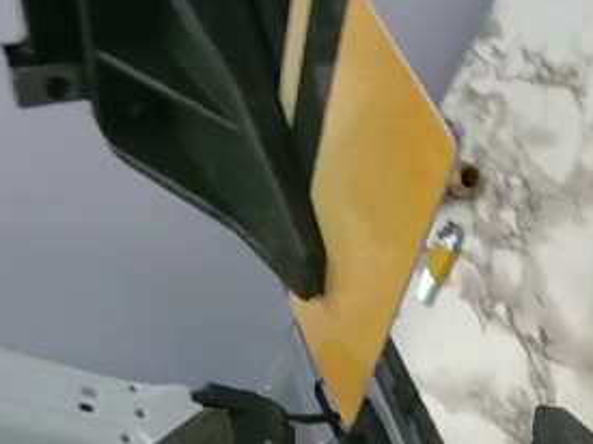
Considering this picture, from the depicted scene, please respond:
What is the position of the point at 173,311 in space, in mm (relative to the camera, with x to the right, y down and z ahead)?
(-113, 85, 809)

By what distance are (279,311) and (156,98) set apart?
629mm

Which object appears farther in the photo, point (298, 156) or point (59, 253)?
point (59, 253)

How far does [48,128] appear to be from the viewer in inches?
28.48

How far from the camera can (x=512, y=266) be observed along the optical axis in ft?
1.704

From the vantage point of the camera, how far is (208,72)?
18.2 centimetres

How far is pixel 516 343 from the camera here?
487 millimetres

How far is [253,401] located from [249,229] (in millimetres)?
360

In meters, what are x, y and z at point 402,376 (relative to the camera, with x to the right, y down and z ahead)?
(0.076, 0.112, 0.603)

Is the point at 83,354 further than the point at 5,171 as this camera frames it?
Yes

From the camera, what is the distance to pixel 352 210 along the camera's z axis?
0.150 metres

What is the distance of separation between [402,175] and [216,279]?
68.2cm

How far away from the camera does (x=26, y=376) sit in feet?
1.530

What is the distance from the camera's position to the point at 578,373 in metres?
0.426

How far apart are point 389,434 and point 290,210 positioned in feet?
1.495

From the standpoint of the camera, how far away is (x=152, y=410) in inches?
19.29

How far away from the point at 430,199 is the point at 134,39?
10.3 cm

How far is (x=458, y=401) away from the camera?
1.718ft

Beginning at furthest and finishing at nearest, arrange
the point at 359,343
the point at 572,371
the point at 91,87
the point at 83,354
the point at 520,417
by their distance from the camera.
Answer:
the point at 83,354, the point at 520,417, the point at 572,371, the point at 91,87, the point at 359,343

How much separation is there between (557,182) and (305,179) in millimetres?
373

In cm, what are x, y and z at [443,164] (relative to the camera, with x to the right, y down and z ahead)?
(2.0, -0.8, 11.7)

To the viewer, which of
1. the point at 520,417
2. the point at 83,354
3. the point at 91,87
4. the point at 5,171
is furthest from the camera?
the point at 83,354
